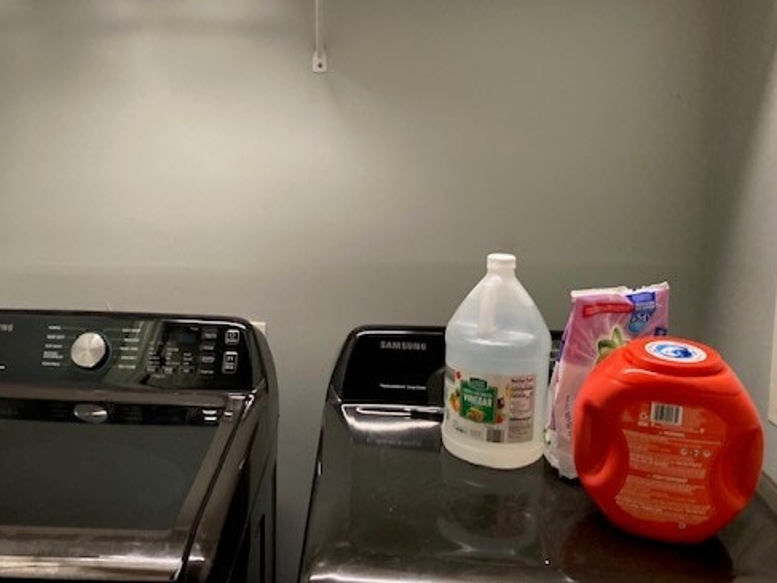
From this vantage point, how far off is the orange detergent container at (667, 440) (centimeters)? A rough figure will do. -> 146 cm
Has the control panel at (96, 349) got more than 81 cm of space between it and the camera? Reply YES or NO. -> YES
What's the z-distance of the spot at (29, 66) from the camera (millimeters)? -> 2139 mm
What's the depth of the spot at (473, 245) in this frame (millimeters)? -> 2137 mm
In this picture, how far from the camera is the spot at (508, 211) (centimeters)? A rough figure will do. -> 213 cm
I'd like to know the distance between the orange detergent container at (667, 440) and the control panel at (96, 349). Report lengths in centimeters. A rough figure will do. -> 98 cm
